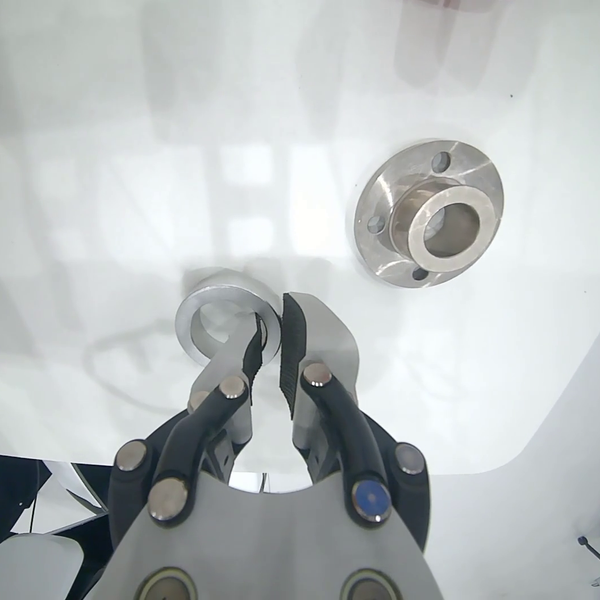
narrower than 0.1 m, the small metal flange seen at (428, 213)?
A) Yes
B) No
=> A
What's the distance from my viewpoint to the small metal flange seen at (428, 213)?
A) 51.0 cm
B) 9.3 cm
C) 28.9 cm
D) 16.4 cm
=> B
